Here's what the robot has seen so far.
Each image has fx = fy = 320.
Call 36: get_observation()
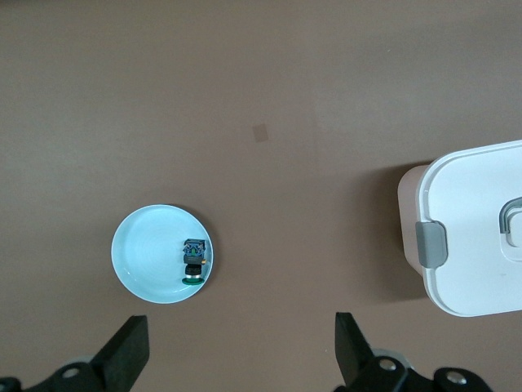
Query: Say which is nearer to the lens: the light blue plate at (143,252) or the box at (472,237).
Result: Measured from the camera, the closer of the light blue plate at (143,252) and the box at (472,237) is the box.
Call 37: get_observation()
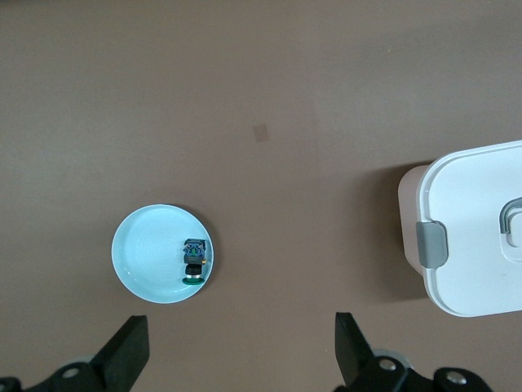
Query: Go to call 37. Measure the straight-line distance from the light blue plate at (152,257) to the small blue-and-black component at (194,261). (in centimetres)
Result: The straight-line distance between the light blue plate at (152,257) and the small blue-and-black component at (194,261) is 9.1 cm.
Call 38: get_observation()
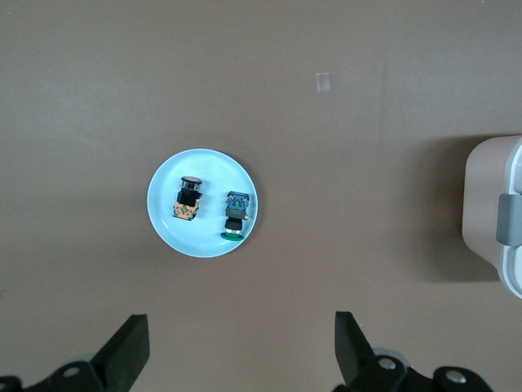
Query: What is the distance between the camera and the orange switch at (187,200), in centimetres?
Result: From the viewpoint of this photo, the orange switch at (187,200) is 51.0 cm away.
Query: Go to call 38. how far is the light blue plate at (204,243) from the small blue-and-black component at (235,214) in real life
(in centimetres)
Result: In the real scene, the small blue-and-black component at (235,214) and the light blue plate at (204,243) are separated by 8.6 cm, point to point.
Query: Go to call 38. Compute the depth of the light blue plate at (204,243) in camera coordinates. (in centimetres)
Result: The estimated depth of the light blue plate at (204,243) from the camera is 55.0 cm.
